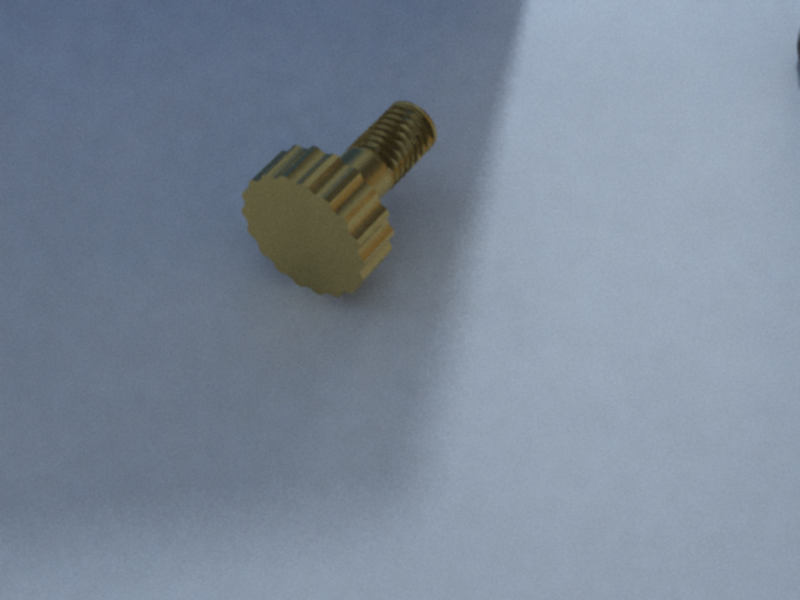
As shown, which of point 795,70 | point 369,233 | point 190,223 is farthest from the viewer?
point 795,70

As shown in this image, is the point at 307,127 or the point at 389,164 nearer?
the point at 389,164

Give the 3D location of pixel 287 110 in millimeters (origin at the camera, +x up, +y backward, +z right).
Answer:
(54, -529, -32)

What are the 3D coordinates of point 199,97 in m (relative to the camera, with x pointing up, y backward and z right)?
(0.059, -0.534, -0.058)

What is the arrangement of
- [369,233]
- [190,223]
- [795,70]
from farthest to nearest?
[795,70], [190,223], [369,233]

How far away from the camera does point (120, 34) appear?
555mm

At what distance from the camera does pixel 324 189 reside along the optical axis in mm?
453

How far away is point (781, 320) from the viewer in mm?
469

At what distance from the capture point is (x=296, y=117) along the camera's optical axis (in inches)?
20.75

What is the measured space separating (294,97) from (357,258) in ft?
0.300

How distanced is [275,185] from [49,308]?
70 mm

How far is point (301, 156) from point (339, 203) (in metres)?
0.017

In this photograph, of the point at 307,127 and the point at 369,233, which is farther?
the point at 307,127

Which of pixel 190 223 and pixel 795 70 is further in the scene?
pixel 795 70

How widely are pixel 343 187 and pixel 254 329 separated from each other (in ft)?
0.149

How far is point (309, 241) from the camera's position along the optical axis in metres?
0.465

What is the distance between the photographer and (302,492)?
1.424 feet

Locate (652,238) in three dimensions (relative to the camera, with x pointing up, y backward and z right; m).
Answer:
(0.016, -0.490, 0.067)

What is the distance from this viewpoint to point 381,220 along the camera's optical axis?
459 mm

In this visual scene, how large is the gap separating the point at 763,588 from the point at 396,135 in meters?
0.153

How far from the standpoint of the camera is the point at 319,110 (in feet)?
1.735

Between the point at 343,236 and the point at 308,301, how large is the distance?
29 millimetres

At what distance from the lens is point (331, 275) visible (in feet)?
1.539
